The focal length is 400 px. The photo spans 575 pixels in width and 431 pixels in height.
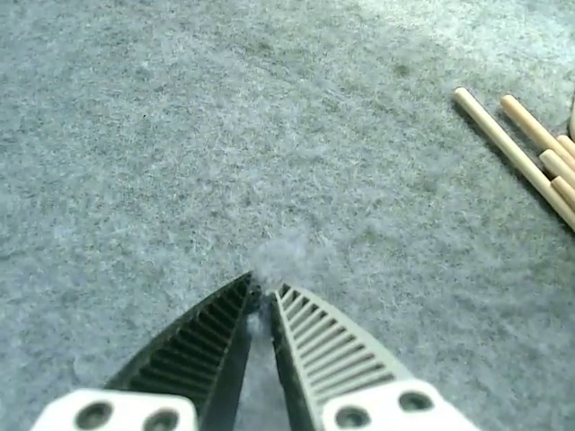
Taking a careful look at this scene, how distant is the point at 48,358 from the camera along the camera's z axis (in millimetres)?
152

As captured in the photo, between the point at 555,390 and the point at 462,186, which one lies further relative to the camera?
the point at 462,186

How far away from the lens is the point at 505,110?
18.8cm

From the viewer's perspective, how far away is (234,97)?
0.191 m

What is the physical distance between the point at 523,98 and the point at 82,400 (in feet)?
0.689

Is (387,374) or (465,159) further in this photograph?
(465,159)

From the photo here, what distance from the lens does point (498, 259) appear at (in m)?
0.166

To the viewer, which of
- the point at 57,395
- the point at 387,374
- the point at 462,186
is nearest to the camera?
the point at 387,374

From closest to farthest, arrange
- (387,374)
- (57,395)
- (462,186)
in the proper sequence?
(387,374)
(57,395)
(462,186)

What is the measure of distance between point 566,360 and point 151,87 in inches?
8.23

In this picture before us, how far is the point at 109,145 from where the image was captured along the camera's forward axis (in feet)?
0.597

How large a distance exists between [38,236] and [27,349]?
0.146 ft

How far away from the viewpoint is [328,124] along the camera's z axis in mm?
186

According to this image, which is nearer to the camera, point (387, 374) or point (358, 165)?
point (387, 374)

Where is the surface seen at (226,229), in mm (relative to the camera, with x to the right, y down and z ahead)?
(-25, 6, 169)

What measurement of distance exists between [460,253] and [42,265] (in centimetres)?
16.9

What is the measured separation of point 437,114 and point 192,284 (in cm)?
13.3

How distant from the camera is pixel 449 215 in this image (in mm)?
172

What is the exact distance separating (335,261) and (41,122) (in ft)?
0.481

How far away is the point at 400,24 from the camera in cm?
20.6

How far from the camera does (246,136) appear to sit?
184 millimetres

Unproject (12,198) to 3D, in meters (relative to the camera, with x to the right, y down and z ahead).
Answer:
(-0.117, -0.007, 0.173)

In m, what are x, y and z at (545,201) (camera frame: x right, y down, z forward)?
(0.111, -0.006, 0.175)
